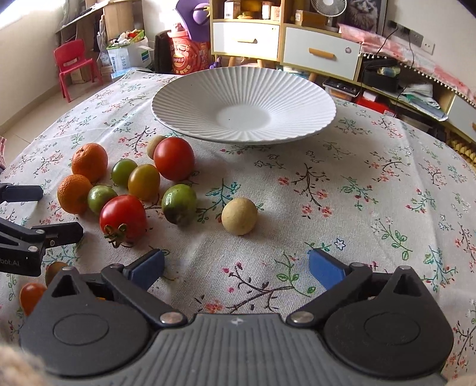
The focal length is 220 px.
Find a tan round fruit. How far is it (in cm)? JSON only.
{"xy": [240, 212], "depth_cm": 14.6}
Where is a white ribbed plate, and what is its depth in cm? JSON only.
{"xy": [225, 105], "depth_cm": 26.8}
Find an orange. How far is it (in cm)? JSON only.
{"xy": [89, 158], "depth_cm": 17.7}
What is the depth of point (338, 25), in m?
0.76
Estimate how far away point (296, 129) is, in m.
0.20
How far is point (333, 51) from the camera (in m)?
0.76
